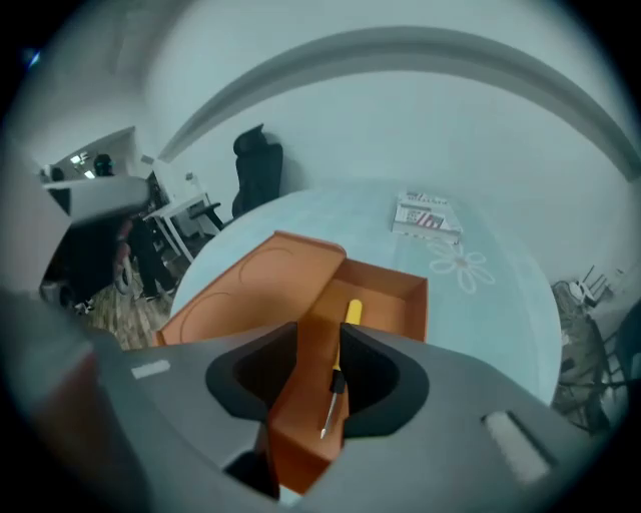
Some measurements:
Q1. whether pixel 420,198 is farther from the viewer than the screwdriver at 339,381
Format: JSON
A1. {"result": true}

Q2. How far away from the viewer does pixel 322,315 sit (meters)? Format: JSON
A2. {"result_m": 0.212}

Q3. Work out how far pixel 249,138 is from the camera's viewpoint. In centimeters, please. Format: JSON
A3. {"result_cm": 80.0}

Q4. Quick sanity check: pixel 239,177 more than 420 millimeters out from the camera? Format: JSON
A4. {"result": true}

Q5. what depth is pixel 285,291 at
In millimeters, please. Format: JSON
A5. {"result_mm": 175}

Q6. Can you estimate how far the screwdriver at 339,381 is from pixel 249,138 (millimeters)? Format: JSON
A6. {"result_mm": 1210}

